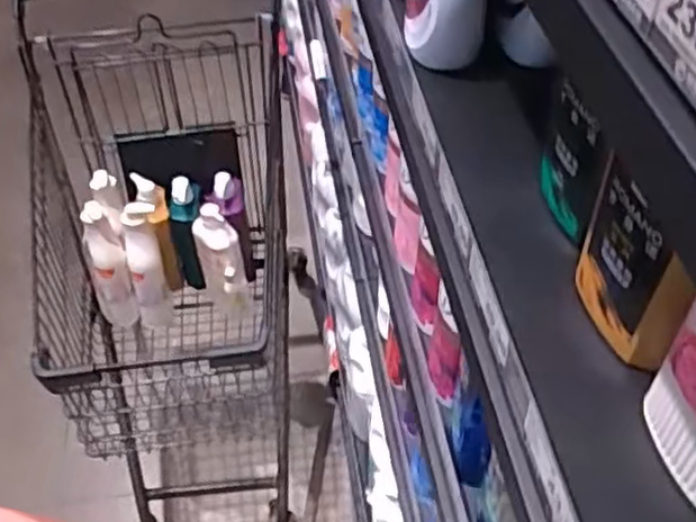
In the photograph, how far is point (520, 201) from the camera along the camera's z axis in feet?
2.413

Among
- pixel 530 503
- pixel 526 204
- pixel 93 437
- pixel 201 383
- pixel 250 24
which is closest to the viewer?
pixel 530 503

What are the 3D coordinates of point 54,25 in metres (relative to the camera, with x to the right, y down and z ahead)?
(-0.536, -0.430, 1.400)

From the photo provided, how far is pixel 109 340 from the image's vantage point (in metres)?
1.471

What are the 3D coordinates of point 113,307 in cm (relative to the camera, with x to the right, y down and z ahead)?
(-43.9, 8.7, 144.1)

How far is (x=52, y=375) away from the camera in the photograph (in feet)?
3.364

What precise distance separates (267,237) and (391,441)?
1.761 feet

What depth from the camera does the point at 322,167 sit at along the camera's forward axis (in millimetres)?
1840

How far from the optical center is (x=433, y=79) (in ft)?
2.601

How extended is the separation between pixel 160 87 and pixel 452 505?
96.2 cm

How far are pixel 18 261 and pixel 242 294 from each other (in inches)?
46.35

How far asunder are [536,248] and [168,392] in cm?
62.2

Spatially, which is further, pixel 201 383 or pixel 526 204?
pixel 201 383

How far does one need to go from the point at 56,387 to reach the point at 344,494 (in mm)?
774

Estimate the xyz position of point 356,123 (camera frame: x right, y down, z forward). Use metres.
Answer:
(0.014, -0.221, 1.242)

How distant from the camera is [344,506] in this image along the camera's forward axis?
5.315 feet

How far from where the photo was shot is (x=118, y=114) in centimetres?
143.5

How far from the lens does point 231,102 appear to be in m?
1.443

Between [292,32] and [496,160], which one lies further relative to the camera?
[292,32]

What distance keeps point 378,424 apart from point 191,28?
2.547ft

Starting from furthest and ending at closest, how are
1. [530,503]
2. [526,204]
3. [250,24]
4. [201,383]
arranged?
[250,24] → [201,383] → [526,204] → [530,503]

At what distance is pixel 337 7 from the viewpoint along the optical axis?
4.507 ft

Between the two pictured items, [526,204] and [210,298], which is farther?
[210,298]
